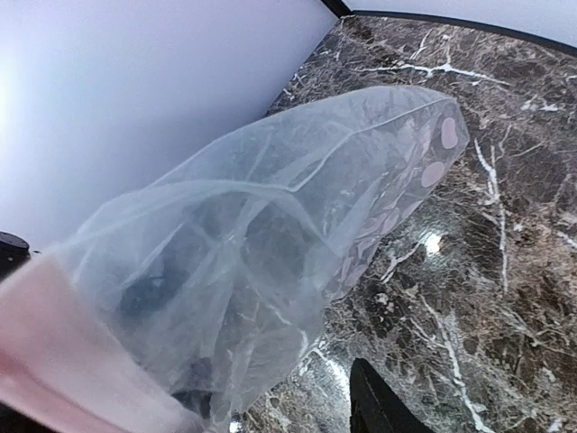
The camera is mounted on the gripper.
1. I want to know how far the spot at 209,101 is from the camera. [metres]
0.653m.
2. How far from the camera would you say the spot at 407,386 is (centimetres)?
25.3cm, roughly.
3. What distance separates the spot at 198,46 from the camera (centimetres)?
Estimated at 57.8cm.
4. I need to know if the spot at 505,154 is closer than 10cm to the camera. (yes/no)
no
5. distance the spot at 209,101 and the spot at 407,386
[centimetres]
~65.0cm
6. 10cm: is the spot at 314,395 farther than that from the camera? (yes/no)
yes
